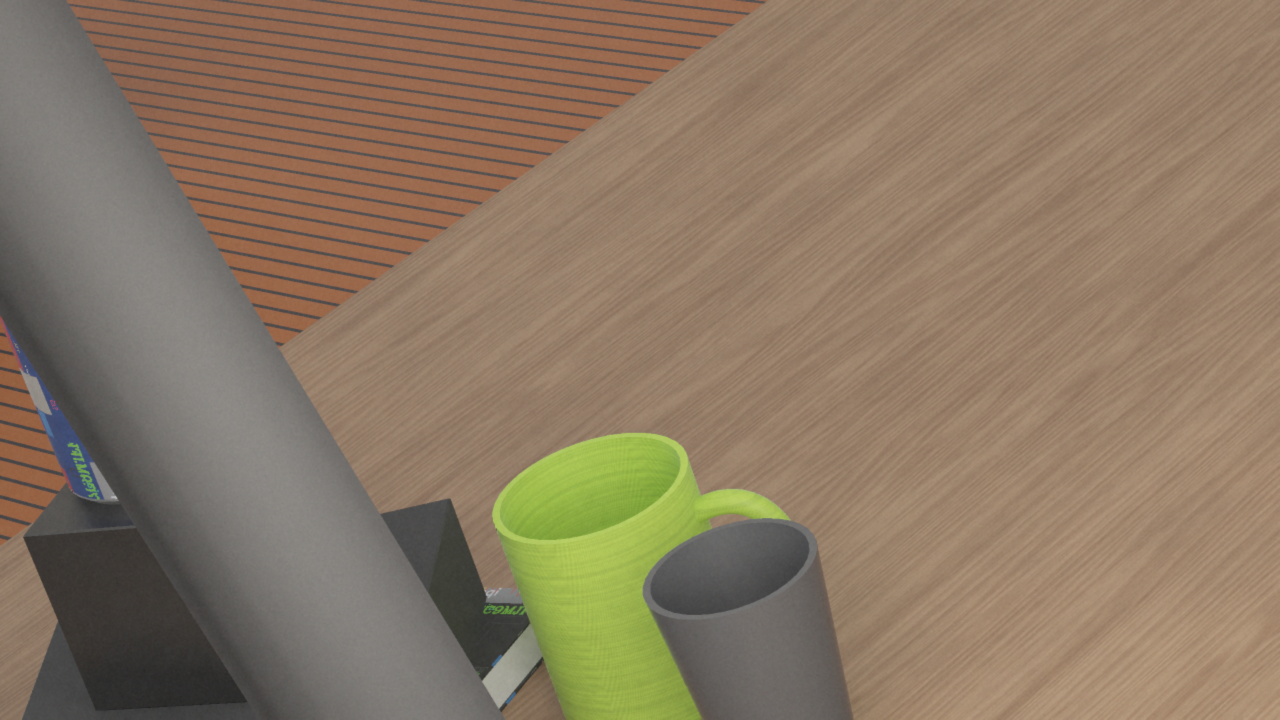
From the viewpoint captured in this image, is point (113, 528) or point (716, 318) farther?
point (716, 318)

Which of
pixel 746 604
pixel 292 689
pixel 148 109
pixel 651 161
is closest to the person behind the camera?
pixel 292 689

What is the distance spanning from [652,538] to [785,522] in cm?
8.1

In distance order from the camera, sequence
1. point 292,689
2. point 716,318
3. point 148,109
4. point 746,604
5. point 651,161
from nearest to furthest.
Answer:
point 292,689
point 746,604
point 716,318
point 651,161
point 148,109

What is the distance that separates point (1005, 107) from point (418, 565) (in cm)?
51.2

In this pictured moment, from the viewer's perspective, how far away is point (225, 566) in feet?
4.757

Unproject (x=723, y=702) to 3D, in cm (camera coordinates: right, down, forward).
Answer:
(3.1, 12.8, 172.1)

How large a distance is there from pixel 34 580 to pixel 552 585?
1.294ft

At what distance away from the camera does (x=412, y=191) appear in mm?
3917

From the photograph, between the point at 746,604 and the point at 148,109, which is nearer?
the point at 746,604

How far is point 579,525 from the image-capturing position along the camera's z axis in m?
1.881

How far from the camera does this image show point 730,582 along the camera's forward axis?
1760 mm

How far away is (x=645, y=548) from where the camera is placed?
180.5 centimetres

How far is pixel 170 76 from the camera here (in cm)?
432.0

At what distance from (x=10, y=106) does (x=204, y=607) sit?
0.610 ft

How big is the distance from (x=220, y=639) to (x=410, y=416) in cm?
68.4

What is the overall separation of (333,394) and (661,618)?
0.519 metres

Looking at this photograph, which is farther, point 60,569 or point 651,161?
point 651,161

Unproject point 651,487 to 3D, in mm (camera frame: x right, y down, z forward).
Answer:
(5, 52, 1871)

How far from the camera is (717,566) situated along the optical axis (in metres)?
1.757

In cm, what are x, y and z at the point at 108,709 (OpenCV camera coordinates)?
(-21.2, 13.9, 184.2)

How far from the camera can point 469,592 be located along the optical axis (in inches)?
75.28

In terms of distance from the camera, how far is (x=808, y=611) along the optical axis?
1710 mm
